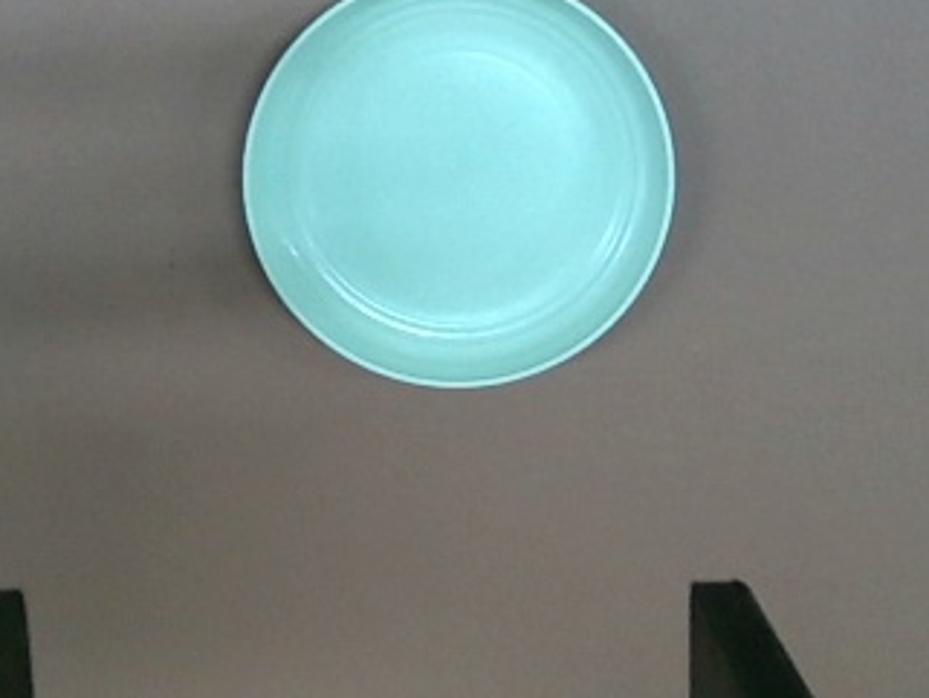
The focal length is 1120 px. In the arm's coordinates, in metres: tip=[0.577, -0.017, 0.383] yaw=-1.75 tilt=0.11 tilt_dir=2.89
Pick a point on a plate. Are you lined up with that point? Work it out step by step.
Plate: pixel (458, 160)
Spot straight below the gripper: (429, 116)
Error right in the image ≈ 0.013 m
Error up in the image ≈ -0.022 m
Image right, in the arm's axes = (cos(yaw), sin(yaw)) = (cos(-1.75), sin(-1.75)) = (-0.178, -0.984)
Image up, in the arm's axes = (-sin(yaw), cos(yaw)) = (0.984, -0.178)
Move = error right * image right + error up * image up = 0.013 * (-0.178, -0.984) + (-0.022) * (0.984, -0.178) = (-0.024, -0.009) m
New position = tip + move = (0.577, -0.017) + (-0.024, -0.009) = (0.553, -0.026) m
Distance to move = sqrt((-0.024)^2 + (-0.009)^2) = 0.026 m
Lined up (within 0.02 m)? 0.026 >= 0.02, so no
